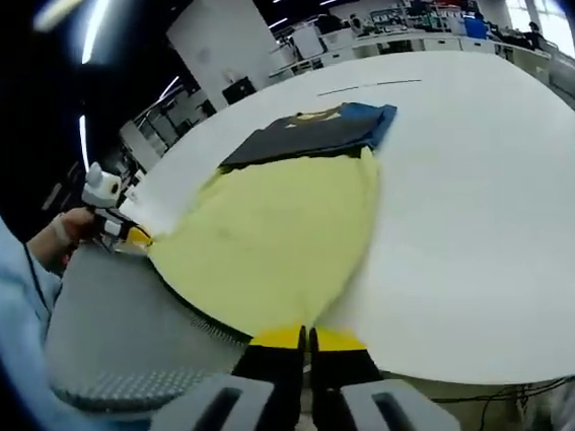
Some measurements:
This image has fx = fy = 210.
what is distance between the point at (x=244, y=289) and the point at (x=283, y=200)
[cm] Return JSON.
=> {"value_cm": 11.4}
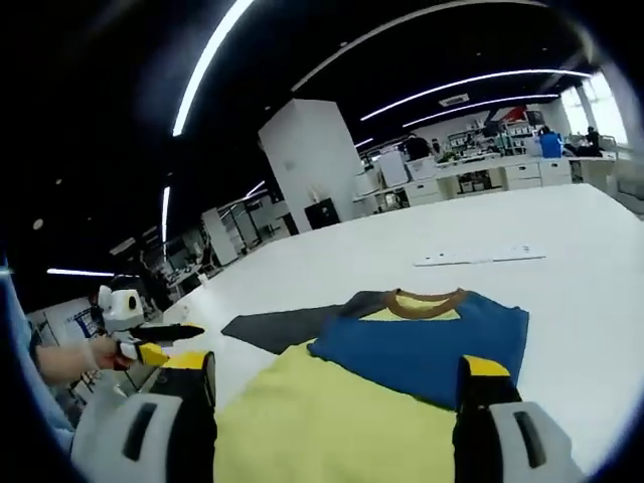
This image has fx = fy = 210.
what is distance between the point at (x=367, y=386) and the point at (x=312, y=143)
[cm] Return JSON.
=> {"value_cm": 296.1}
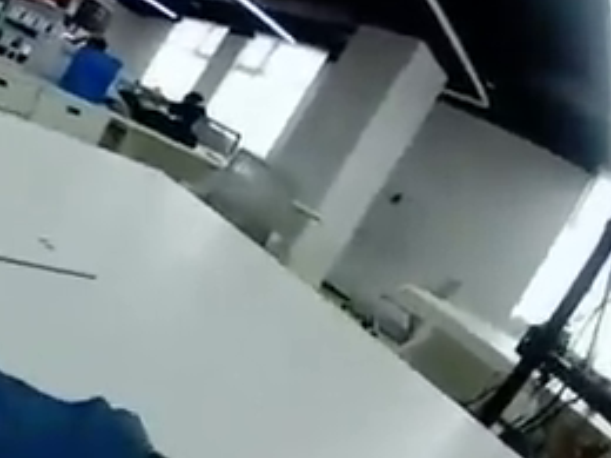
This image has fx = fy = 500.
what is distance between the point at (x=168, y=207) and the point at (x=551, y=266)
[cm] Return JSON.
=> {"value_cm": 438.3}
